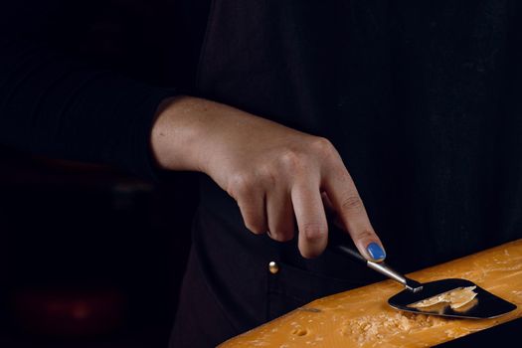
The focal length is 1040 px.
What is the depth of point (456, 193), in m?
0.921
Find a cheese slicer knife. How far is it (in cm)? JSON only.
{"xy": [432, 290], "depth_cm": 82.0}
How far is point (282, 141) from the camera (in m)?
0.799
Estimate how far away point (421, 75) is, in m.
0.902
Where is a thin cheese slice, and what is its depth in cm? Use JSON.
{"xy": [448, 298], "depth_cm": 80.3}
